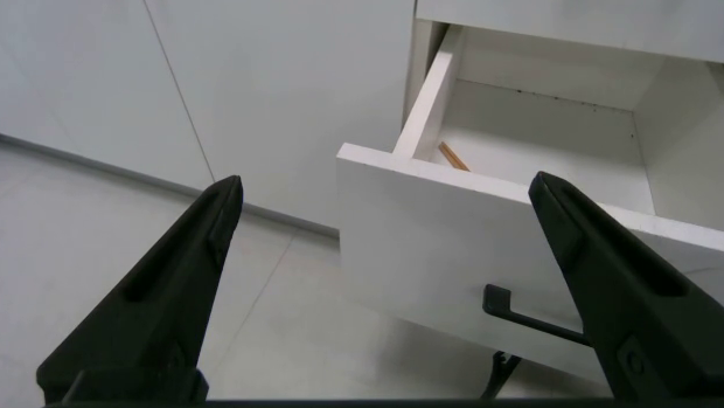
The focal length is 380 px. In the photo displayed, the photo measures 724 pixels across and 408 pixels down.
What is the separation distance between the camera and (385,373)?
668 millimetres

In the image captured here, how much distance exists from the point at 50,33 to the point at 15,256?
1.597 ft

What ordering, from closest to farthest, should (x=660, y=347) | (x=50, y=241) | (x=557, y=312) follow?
(x=660, y=347), (x=557, y=312), (x=50, y=241)

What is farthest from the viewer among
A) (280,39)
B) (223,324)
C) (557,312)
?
(223,324)

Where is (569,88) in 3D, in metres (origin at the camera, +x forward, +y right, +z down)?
(0.622, 0.337, -0.188)

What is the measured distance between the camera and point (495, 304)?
32.1cm

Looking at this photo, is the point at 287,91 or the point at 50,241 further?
the point at 50,241

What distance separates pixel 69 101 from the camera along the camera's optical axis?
0.752 metres

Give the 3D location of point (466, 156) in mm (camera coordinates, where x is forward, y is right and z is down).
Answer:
(543, 147, -68)

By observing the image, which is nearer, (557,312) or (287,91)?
(557,312)

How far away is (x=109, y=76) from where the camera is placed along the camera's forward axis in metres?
0.668

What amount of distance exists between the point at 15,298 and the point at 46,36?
50.7 centimetres

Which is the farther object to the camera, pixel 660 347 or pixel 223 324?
pixel 223 324

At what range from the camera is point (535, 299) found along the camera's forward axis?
32.4 cm

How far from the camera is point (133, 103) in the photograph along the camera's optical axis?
2.282ft

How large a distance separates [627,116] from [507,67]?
0.206 metres

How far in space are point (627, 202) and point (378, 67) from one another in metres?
0.369

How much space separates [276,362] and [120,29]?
1.971 feet

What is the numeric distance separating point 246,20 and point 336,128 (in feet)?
0.613

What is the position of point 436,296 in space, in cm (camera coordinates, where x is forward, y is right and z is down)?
(37.4, 7.2, 9.1)

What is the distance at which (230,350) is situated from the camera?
2.270 ft

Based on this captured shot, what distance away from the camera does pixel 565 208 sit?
0.111 meters

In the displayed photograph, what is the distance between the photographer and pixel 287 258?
809 millimetres
